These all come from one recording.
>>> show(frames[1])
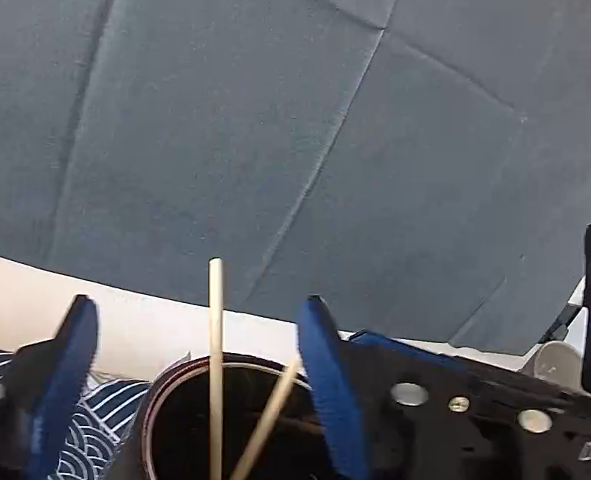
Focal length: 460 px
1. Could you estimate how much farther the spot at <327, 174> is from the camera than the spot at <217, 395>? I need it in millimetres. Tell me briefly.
Close to 233 millimeters.
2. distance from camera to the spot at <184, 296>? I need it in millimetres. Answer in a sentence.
The camera is 437 millimeters from the spot at <184, 296>.
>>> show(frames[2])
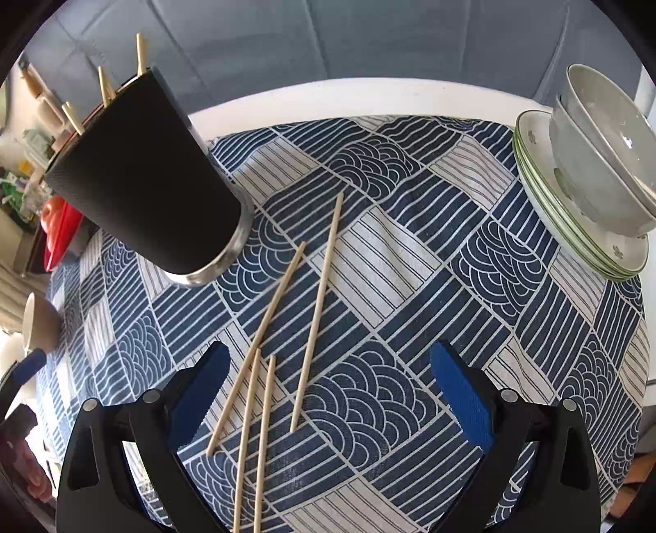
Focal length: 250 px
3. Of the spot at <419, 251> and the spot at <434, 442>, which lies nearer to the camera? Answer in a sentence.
That's the spot at <434, 442>.
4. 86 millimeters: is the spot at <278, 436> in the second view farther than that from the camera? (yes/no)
yes
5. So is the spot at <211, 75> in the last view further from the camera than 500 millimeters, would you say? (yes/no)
no
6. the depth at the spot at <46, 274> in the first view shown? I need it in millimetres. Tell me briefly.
Depth: 376 millimeters.
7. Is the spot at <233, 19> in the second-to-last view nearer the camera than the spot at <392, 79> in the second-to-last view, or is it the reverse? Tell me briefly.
the spot at <233, 19> in the second-to-last view
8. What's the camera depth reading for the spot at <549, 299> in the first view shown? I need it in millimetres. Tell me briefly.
Close to 676 millimeters.
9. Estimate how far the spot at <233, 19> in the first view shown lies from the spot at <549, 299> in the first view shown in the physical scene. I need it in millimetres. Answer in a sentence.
The distance is about 660 millimeters.
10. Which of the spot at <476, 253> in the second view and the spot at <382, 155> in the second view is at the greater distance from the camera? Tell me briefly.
Looks like the spot at <382, 155> in the second view.
